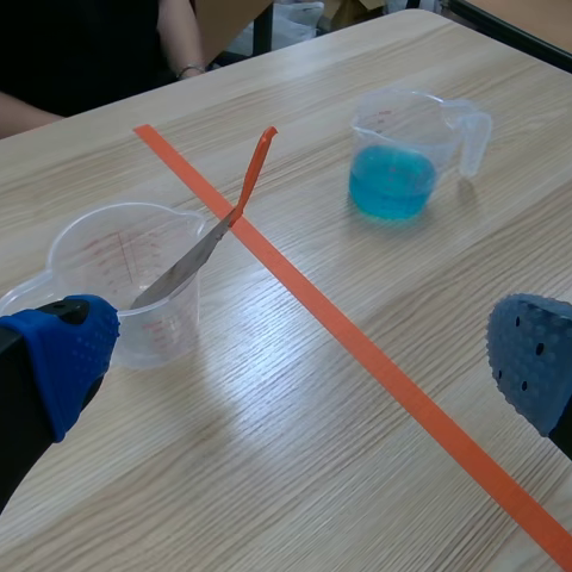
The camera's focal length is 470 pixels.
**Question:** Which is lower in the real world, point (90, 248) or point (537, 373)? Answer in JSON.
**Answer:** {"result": "point (90, 248)"}

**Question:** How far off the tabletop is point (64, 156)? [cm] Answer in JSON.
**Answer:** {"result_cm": 0.0}

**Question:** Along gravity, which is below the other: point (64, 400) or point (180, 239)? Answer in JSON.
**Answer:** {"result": "point (180, 239)"}

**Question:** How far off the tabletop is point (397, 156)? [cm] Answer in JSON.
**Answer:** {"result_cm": 6.8}

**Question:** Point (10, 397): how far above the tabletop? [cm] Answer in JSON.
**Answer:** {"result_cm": 22.3}

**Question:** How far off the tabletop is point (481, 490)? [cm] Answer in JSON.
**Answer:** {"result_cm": 0.0}

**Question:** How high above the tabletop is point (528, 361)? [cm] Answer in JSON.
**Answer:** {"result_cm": 21.8}

